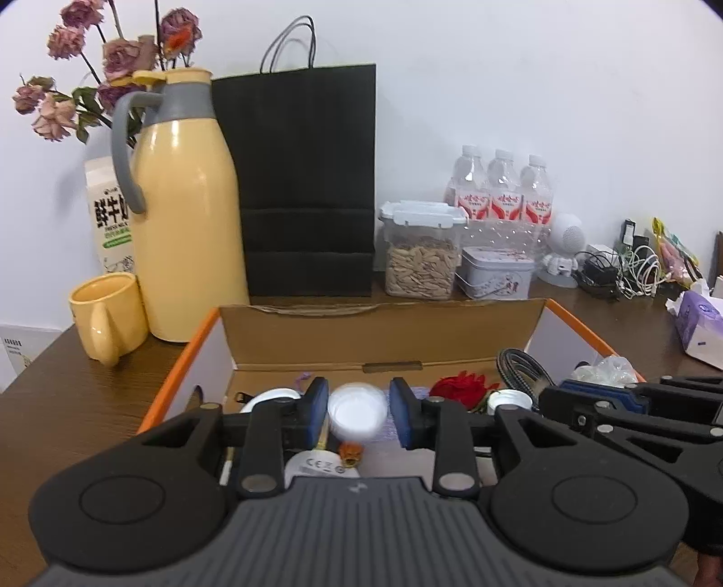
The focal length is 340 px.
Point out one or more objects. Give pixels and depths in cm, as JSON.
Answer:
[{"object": "yellow thermos", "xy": [187, 212], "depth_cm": 30.9}]

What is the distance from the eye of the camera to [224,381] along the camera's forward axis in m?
0.28

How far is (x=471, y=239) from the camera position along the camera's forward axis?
0.52 meters

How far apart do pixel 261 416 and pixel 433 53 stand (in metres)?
0.58

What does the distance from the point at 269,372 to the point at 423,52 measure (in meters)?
0.53

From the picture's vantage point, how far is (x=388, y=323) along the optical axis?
306 millimetres

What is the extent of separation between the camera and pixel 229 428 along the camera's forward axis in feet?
0.30

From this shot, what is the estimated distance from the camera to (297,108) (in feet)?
1.28

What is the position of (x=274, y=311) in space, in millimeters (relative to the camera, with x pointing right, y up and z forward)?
(-75, -9, 291)

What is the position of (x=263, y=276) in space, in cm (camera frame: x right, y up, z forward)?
(-14.0, 3.8, 47.8)

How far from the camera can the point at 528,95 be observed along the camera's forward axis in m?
0.46

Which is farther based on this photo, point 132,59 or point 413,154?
point 413,154

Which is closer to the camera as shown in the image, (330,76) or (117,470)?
(117,470)

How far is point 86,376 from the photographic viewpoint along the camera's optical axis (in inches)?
10.94

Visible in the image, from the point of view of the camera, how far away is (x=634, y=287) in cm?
51.9

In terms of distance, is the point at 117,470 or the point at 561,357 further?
the point at 561,357

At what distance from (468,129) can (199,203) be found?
43.9cm

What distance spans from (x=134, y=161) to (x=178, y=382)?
0.25 metres
